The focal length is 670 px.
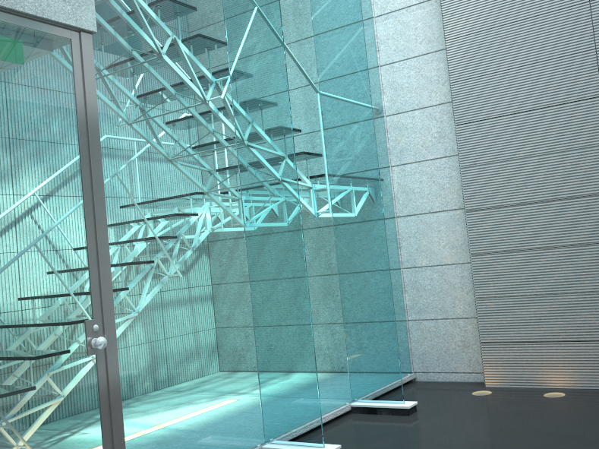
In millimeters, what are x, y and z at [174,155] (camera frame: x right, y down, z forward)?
(-612, -340, 3323)

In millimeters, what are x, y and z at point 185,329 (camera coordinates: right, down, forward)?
(-546, 503, 3254)

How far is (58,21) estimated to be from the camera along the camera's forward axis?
2810mm

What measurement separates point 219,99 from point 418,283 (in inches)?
91.6

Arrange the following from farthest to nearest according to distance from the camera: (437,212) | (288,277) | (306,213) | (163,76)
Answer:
1. (437,212)
2. (306,213)
3. (288,277)
4. (163,76)

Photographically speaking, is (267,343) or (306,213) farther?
(306,213)

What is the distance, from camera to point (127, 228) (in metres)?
3.03

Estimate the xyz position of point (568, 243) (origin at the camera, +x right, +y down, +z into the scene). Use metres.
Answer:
(1.76, 0.12, 4.37)

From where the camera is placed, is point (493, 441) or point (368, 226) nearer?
point (493, 441)

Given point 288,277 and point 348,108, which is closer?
point 288,277

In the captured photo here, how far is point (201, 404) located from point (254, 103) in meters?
1.59

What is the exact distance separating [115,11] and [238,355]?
70.8 inches

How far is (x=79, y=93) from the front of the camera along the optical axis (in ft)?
9.47

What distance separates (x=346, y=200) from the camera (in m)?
4.42

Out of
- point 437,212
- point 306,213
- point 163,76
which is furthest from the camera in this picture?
point 437,212

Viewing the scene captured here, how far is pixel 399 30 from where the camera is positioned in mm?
5230

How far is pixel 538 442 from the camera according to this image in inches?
131

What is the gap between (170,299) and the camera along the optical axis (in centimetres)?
319

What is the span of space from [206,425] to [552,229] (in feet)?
8.50

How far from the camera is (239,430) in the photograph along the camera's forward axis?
349 cm

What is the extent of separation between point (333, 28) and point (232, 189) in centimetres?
149

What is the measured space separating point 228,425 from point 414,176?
2.56 metres

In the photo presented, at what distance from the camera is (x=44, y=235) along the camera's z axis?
2678 mm
